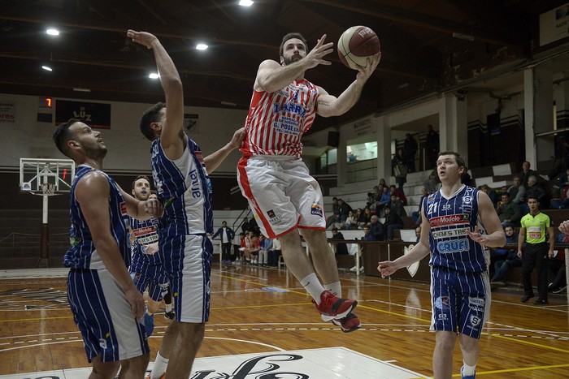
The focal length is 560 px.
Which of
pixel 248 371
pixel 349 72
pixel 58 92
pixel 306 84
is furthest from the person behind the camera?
pixel 58 92

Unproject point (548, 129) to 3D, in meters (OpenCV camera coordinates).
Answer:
(7.73, -1.76, 16.48)

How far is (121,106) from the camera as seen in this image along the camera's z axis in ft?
93.0

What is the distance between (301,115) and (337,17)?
44.3 feet

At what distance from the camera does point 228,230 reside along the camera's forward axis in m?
24.2

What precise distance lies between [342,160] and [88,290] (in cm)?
2367

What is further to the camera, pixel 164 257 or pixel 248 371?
pixel 248 371

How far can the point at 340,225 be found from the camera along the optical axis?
822 inches

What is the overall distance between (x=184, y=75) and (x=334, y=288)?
2249 cm

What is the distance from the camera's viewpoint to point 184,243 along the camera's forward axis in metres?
3.70

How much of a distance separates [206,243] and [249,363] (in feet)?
8.39

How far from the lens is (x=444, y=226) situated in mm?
4781

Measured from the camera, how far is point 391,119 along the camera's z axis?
23016mm

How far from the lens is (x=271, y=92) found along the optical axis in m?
4.08

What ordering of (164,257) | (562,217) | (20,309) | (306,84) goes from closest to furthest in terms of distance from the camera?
(164,257), (306,84), (20,309), (562,217)

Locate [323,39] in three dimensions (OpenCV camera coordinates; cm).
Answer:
(26, -100, 373)

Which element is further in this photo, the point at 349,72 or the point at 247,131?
the point at 349,72

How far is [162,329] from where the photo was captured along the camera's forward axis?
8344 millimetres

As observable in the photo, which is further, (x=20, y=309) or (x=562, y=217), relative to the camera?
(x=562, y=217)

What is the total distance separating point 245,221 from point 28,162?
9034mm

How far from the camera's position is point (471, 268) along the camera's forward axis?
14.9ft

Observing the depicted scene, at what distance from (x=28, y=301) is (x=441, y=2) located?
13.6 metres

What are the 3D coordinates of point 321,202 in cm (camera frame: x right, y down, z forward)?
(28, 10, 426)
